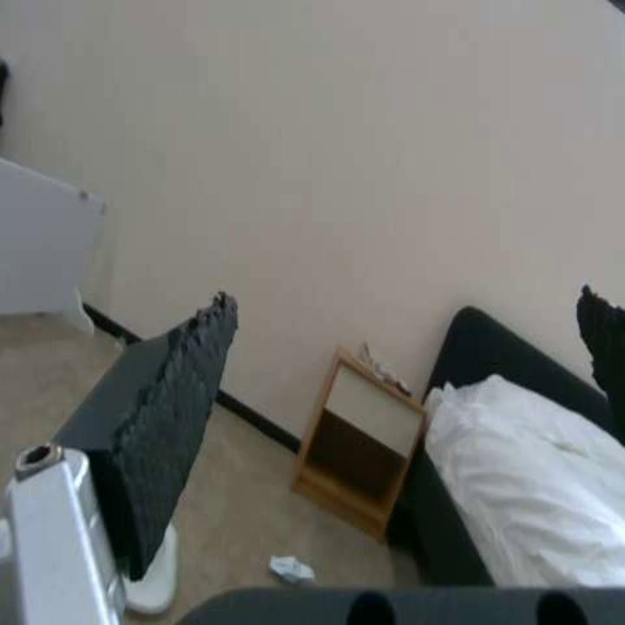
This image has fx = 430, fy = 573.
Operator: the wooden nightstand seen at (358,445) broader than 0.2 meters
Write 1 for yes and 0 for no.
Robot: 1
